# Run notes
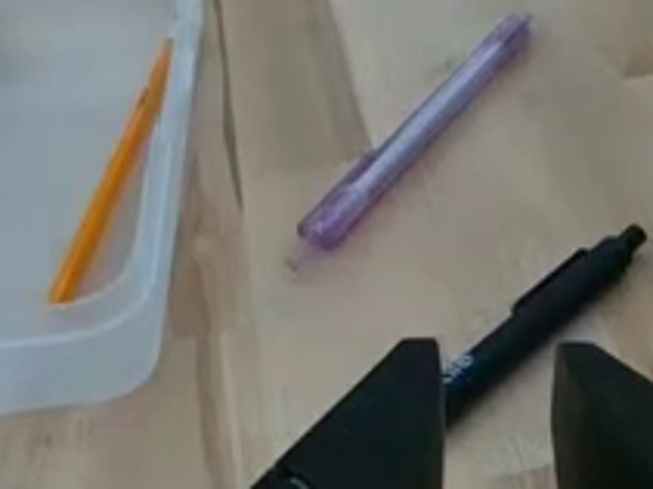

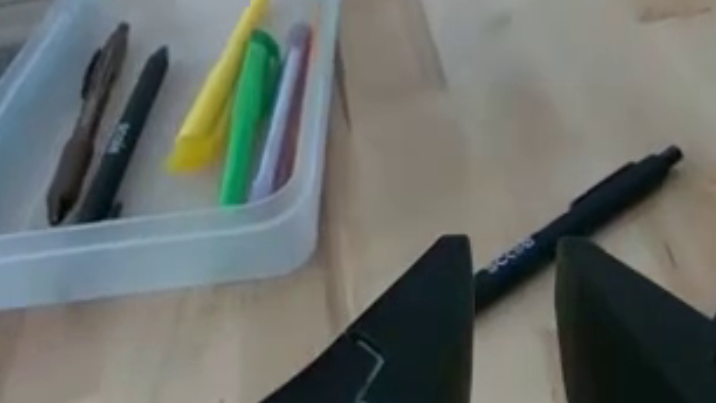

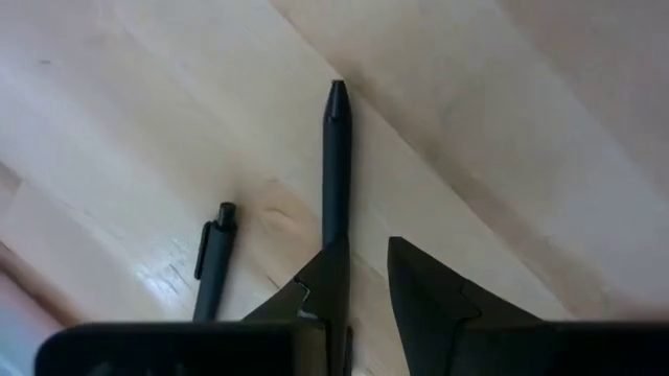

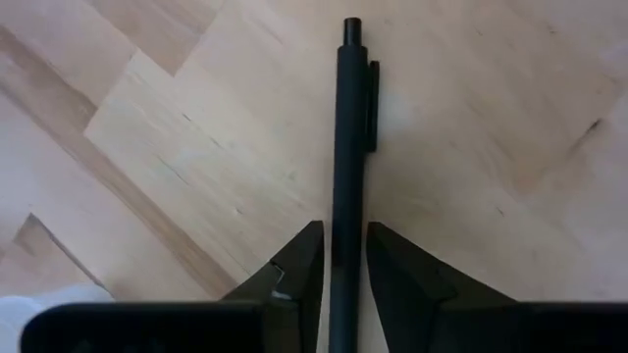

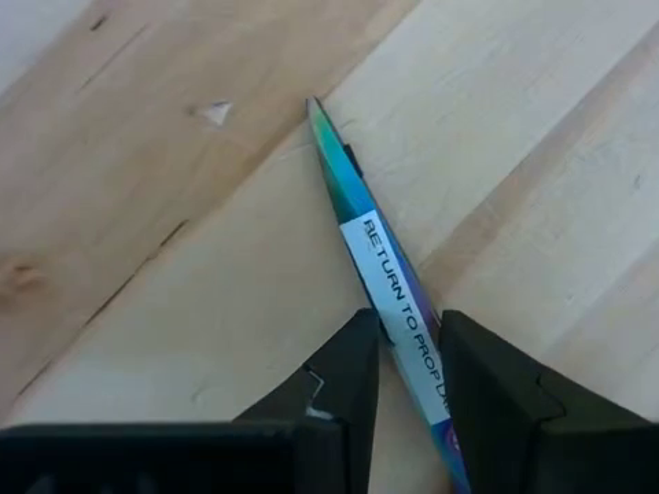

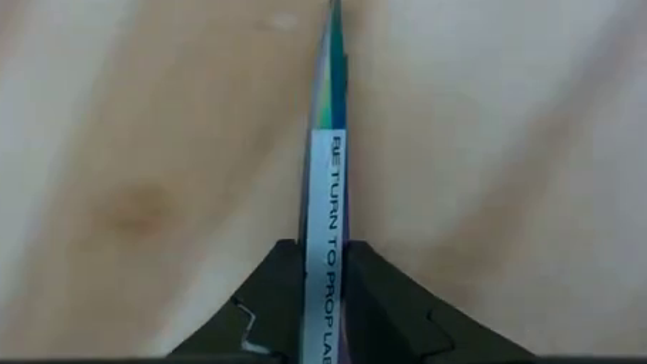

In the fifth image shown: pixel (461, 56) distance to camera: 8.9 cm.
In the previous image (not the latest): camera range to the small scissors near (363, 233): 9.2 cm.
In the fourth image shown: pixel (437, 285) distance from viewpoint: 6.4 cm.
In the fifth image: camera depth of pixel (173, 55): 8.6 cm.
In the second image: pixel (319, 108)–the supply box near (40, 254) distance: 10.6 cm.
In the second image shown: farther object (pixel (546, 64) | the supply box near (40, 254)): Pixel (546, 64).
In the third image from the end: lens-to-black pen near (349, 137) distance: 9.7 cm.
